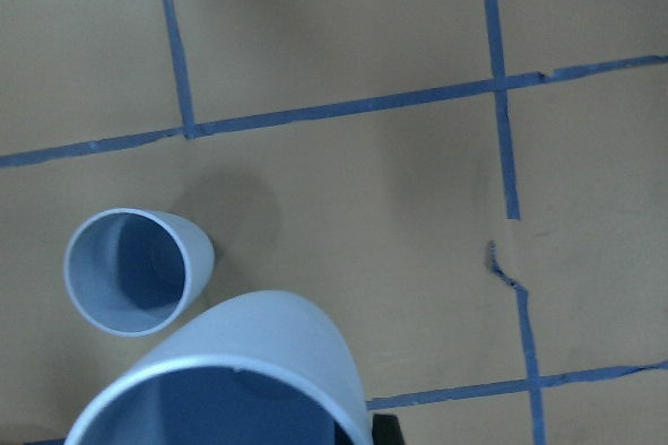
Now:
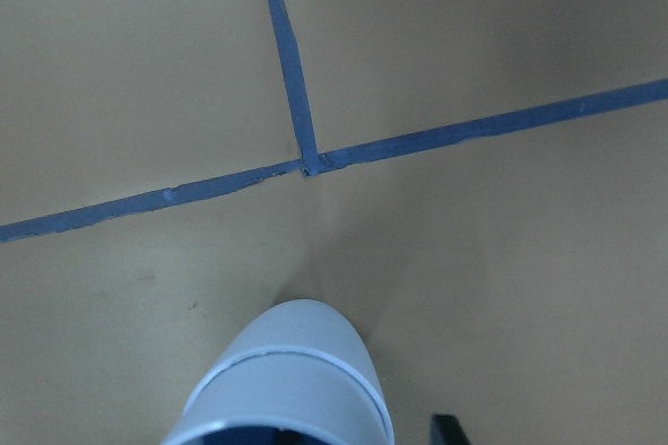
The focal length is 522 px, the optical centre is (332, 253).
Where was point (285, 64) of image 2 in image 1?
[175, 63]
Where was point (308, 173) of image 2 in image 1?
[187, 136]
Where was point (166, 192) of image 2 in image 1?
[92, 143]
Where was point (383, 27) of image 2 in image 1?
[241, 43]
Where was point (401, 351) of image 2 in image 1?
[246, 265]
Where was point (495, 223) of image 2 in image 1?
[312, 179]
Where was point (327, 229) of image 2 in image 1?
[198, 176]
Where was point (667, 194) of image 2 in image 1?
[428, 167]
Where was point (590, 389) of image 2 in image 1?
[376, 300]
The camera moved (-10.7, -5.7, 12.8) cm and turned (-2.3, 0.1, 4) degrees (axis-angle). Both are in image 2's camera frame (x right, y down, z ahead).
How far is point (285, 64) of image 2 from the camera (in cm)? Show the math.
Same point in image 1: (175, 63)
Lens distortion: small
With the camera's turn undone = (175, 63) rotated by (2.3, -0.1, -4) degrees = (158, 51)
Disparity in x = 158 - 285 = -127 px
Pixels from centre = 158 - 332 = -174 px
Depth = (focal length * move right - pixels from centre * move ahead) / disparity = (522 * (-10.7) - (-174) * 12.8) / (-127) = (-5585.4 - (-2227.2)) / (-127) = -3358.2 / (-127) = 26.4 cm
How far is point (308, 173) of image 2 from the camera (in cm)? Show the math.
Same point in image 1: (187, 136)
Lens distortion: small
With the camera's turn undone = (187, 136) rotated by (2.3, -0.1, -4) degrees = (176, 124)
Disparity in x = 176 - 308 = -132 px
Pixels from centre = 176 - 332 = -156 px
Depth = (focal length * move right - pixels from centre * move ahead) / disparity = (522 * (-10.7) - (-156) * 12.8) / (-132) = (-5585.4 - (-1996.8)) / (-132) = -3588.6 / (-132) = 27.2 cm
